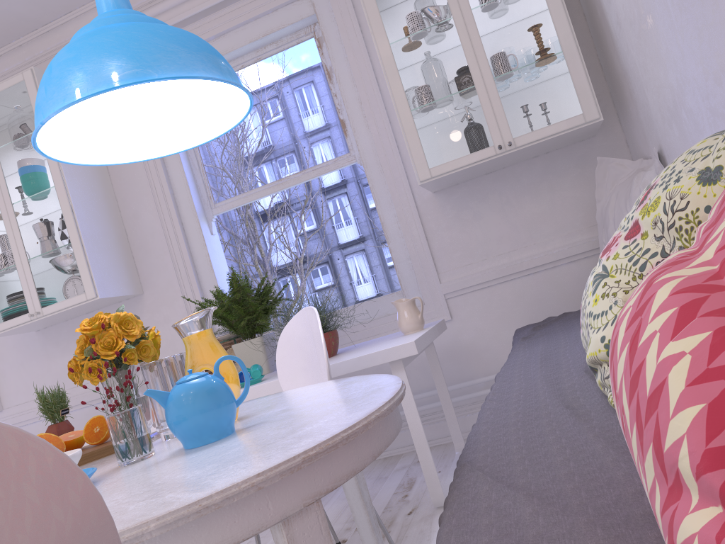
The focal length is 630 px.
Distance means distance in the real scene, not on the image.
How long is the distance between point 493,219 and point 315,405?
2.07m

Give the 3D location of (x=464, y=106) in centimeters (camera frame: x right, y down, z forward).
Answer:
(45, -73, 277)

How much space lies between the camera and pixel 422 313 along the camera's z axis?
263cm

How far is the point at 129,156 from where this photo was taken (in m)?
1.89

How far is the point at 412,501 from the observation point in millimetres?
2470

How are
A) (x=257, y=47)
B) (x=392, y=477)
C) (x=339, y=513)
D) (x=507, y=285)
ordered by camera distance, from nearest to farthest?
1. (x=339, y=513)
2. (x=392, y=477)
3. (x=507, y=285)
4. (x=257, y=47)

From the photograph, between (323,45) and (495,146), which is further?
(323,45)

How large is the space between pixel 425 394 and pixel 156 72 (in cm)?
222

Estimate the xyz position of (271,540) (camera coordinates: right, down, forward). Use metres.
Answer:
(-0.37, 1.08, 2.53)

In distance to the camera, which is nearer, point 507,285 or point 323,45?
point 507,285

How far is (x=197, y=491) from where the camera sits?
817 mm

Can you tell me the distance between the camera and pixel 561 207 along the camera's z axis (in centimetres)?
305

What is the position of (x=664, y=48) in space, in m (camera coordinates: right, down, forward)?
(0.92, -0.68, 1.91)

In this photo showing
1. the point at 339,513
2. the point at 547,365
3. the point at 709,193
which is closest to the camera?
the point at 709,193

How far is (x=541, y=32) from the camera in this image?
8.77 feet

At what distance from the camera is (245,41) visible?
138 inches

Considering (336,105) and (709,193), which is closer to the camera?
(709,193)

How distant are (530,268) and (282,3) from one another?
1.94m

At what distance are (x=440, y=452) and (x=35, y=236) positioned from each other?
7.99 ft

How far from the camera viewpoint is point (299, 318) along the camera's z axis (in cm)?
212

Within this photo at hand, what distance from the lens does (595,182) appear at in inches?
118

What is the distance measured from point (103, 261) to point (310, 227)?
3.64m

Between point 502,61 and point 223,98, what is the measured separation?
1.40m
